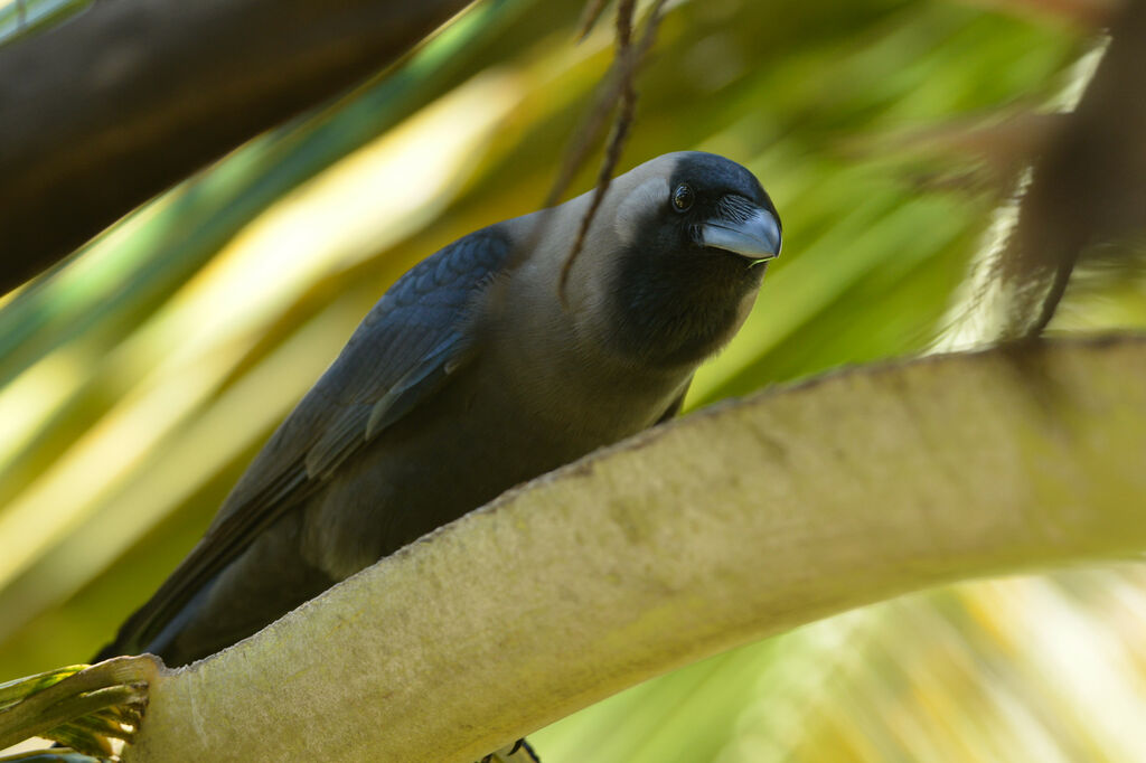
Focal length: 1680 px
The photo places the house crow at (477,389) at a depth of 686 mm.
